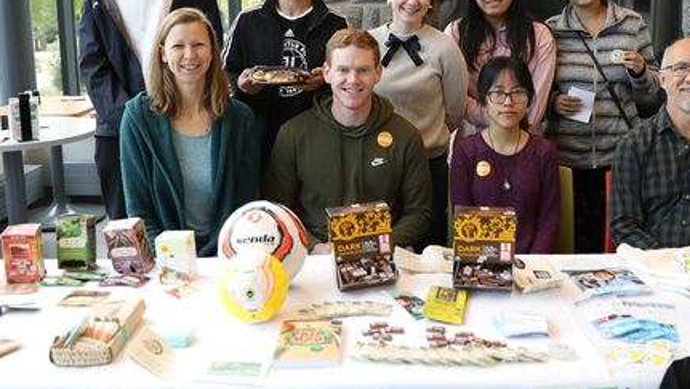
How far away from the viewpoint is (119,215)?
3112 mm

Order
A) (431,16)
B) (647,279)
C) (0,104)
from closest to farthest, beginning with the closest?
(647,279) → (431,16) → (0,104)

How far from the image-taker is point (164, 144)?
222 cm

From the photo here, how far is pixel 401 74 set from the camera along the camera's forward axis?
103 inches

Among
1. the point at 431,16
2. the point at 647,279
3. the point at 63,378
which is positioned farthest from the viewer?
the point at 431,16

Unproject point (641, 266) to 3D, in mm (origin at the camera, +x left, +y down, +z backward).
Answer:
(-667, 162, -1775)

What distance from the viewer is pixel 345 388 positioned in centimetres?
137

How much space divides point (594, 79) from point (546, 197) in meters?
0.66

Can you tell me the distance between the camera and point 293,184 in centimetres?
236

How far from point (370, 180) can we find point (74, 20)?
388 centimetres

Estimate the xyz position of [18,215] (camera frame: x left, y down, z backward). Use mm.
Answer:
(1657, 99, -4180)

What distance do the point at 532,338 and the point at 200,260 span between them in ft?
2.79

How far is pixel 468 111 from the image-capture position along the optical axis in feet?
8.93

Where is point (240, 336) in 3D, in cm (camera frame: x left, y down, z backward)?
(20, 27, -155)

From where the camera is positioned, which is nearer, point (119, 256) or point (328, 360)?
point (328, 360)

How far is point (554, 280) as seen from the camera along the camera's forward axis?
1723mm

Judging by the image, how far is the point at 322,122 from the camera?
231 centimetres

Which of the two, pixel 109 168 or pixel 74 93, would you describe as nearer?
pixel 109 168

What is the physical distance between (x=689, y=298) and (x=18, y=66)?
4688 millimetres

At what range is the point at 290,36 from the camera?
8.62 ft

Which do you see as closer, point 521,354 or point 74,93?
point 521,354

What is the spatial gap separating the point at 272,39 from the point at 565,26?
1.06 meters

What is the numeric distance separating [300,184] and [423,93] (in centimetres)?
56
